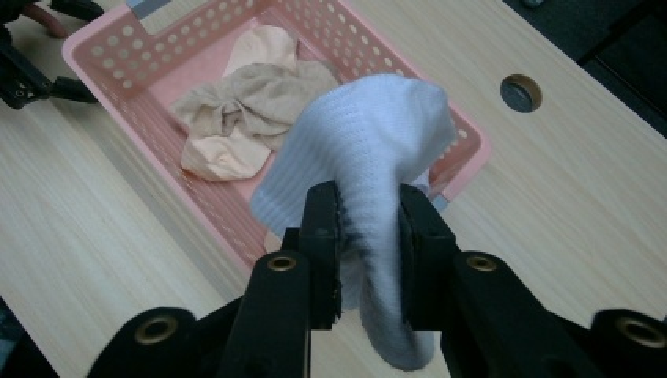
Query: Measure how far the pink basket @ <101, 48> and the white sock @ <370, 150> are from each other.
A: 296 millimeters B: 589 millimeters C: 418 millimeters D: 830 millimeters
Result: A: 296 millimeters
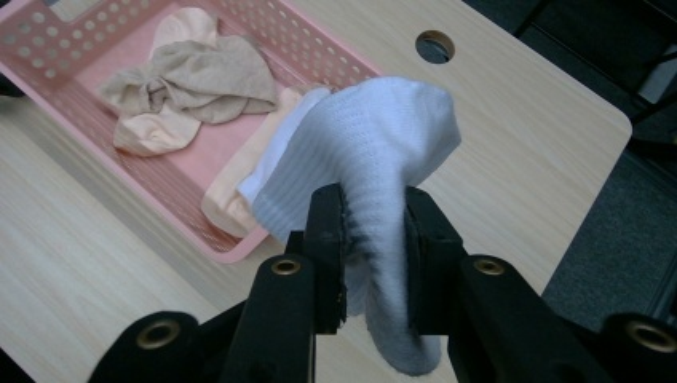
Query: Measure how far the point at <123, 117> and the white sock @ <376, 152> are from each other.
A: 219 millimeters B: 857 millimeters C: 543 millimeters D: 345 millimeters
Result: D: 345 millimeters
